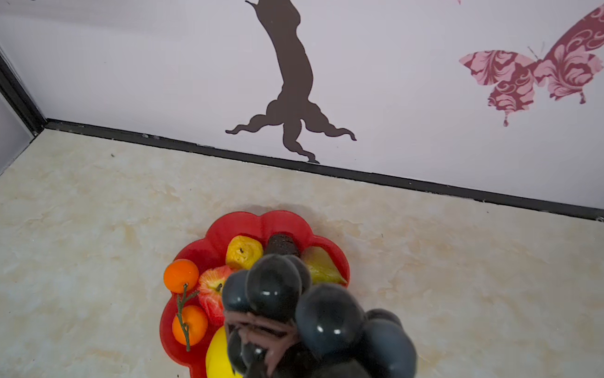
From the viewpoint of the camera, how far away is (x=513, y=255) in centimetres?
52.4

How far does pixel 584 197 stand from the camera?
24.21 inches

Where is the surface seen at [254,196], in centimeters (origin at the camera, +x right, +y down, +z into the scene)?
(-8.9, 1.2, 55.9)

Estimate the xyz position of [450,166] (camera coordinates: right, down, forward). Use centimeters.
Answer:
(26.9, -3.8, 61.0)

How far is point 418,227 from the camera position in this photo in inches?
21.46

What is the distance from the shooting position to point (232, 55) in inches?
20.15

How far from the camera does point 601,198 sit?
61.2 cm

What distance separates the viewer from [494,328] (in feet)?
1.486

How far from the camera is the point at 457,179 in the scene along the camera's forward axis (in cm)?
62.8

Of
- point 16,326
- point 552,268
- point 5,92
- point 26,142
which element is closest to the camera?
point 16,326

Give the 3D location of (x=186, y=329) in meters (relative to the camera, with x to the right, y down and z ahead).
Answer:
(-0.139, 0.156, 0.355)

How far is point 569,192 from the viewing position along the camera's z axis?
2.013 feet

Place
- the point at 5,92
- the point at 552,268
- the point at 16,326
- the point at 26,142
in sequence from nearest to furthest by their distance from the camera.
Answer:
the point at 16,326, the point at 552,268, the point at 5,92, the point at 26,142

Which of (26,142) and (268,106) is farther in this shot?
(26,142)

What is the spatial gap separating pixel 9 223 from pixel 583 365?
878mm

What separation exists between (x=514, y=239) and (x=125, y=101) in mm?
742

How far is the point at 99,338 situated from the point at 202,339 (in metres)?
0.151

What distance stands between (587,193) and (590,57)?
254 mm

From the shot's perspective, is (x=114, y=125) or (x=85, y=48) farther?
(x=114, y=125)

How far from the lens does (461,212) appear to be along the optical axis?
1.869 feet

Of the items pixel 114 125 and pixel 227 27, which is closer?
pixel 227 27

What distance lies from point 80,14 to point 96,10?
3.5 centimetres

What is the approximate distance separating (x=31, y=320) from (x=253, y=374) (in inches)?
19.77
